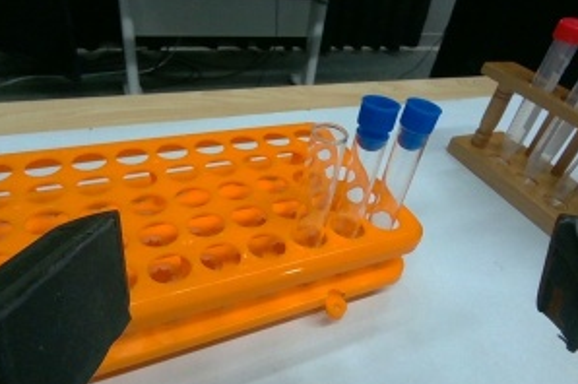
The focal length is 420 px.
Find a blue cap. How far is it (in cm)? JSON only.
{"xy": [421, 111], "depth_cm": 18.2}
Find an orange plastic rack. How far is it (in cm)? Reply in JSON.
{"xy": [200, 189], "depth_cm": 22.5}
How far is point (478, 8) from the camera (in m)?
1.280
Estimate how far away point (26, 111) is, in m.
0.382
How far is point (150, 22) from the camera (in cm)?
153.2
